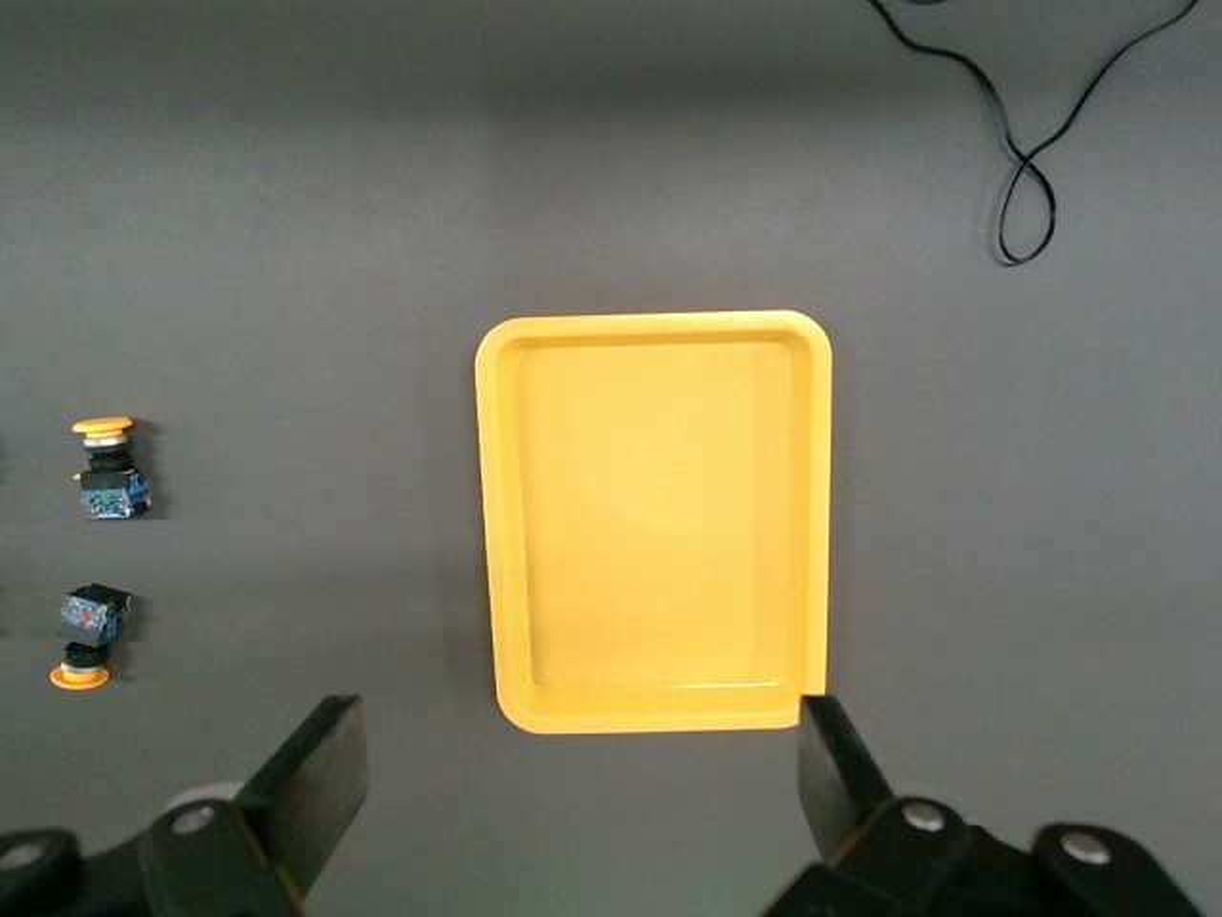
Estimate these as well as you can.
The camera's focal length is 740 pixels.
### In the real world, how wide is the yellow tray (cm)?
26.5

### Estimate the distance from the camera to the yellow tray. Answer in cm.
59.7

